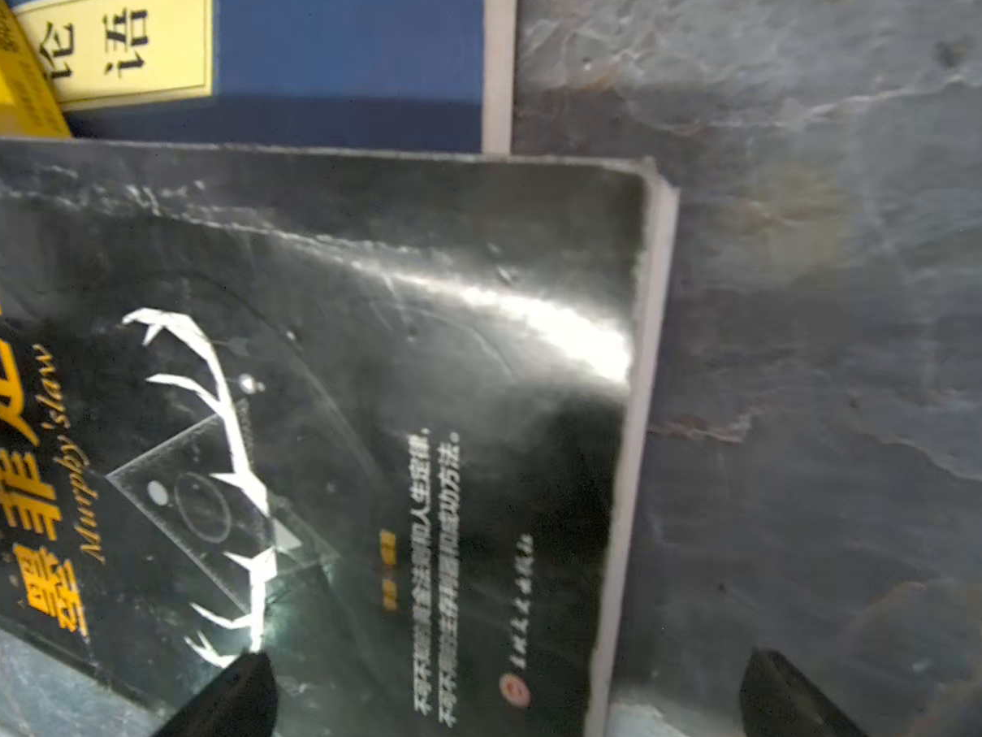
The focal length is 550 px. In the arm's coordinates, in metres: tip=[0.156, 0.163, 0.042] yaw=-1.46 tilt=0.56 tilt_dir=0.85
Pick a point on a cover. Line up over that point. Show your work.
Cover: pixel (268, 390)
Where the gripper would land: (514, 661)
Error right in the image ≈ -0.048 m
Error up in the image ≈ 0.047 m
Image right, in the arm's axes = (cos(yaw), sin(yaw)) = (cos(-1.46), sin(-1.46)) = (0.111, -0.994)
Image up, in the arm's axes = (-sin(yaw), cos(yaw)) = (0.994, 0.111)
Move = error right · image right + error up · image up = -0.048 · (0.111, -0.994) + 0.047 · (0.994, 0.111) = (0.041, 0.053) m
Target = tip + move = (0.156, 0.163) + (0.041, 0.053) = (0.197, 0.216) m
Distance to move = √(0.041² + 0.053²) = 0.067 m
Lined up to begin with (within 0.02 m)? 0.067 ≥ 0.02, so no
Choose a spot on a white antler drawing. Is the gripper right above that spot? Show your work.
White antler drawing: pixel (160, 322)
Where the gripper would land: (514, 661)
Error right in the image ≈ -0.074 m
Error up in the image ≈ 0.059 m
Image right, in the arm's axes = (cos(yaw), sin(yaw)) = (cos(-1.46), sin(-1.46)) = (0.111, -0.994)
Image up, in the arm's axes = (-sin(yaw), cos(yaw)) = (0.994, 0.111)
Move = error right · image right + error up · image up = -0.074 · (0.111, -0.994) + 0.059 · (0.994, 0.111) = (0.050, 0.080) m
Target = tip + move = (0.156, 0.163) + (0.050, 0.080) = (0.206, 0.243) m
Distance to move = √(0.050² + 0.080²) = 0.094 m
Lined up (within 0.02 m)? 0.094 ≥ 0.02, so no
